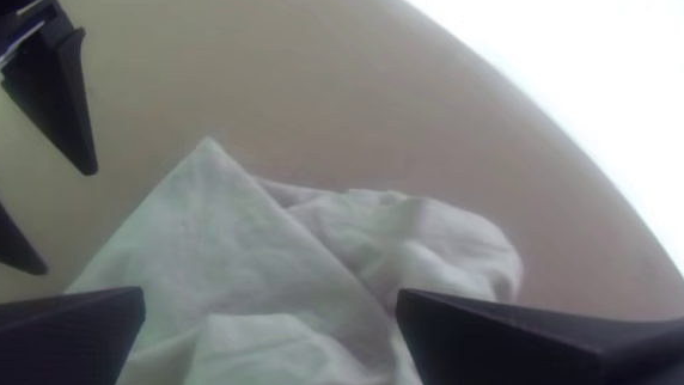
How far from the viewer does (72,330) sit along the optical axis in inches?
2.48

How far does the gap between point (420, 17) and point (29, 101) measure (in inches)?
14.10

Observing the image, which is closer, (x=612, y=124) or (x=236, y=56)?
(x=236, y=56)

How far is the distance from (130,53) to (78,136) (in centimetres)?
16.6

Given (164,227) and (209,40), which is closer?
(164,227)

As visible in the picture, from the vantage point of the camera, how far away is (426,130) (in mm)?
327

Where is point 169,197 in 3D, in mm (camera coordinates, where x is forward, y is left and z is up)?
(226, 100, -3)

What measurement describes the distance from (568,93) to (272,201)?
0.362 m

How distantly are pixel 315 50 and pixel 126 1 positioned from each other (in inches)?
8.14

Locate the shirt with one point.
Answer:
(286, 361)

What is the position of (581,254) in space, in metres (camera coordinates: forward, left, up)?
(0.304, -0.206, -0.051)

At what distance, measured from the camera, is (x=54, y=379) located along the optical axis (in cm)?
5.5

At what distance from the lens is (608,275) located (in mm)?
300

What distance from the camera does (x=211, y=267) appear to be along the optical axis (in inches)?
8.21

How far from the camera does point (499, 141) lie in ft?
1.102

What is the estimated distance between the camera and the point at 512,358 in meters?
0.063

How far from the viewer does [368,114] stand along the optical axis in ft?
1.061

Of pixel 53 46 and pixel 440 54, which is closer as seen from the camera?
pixel 53 46
